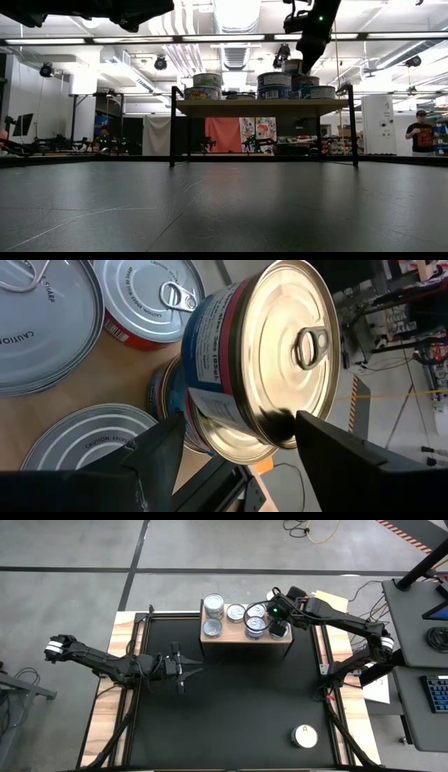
<question>In this image, is the top can at (262, 358) less than 4.5 centimetres from the tips of the fingers?
a) Yes b) No</question>
<answer>a) Yes</answer>
